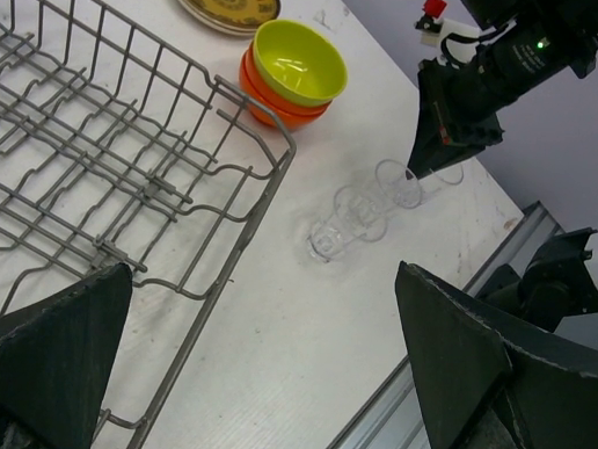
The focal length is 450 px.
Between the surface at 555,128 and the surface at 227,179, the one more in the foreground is the surface at 227,179.
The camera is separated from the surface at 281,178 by 15.0 inches.
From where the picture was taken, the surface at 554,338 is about 3.4 inches away.
